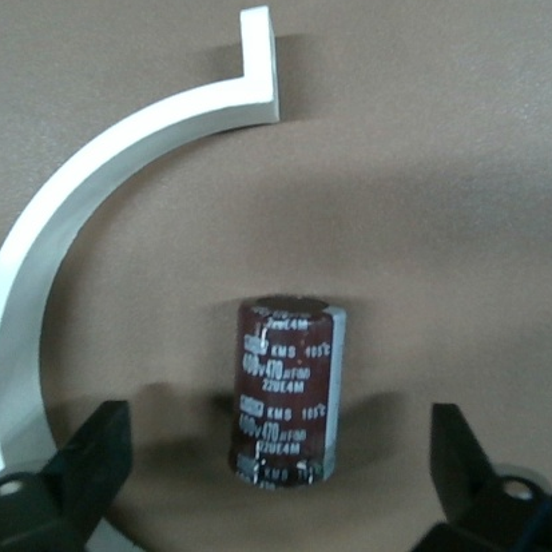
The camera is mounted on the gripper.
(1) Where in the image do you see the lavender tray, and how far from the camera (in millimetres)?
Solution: I don't see a lavender tray.
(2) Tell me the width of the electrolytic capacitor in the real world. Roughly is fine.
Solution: Approx. 29 millimetres.
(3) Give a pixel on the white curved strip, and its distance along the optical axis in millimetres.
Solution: (x=54, y=245), 143 millimetres
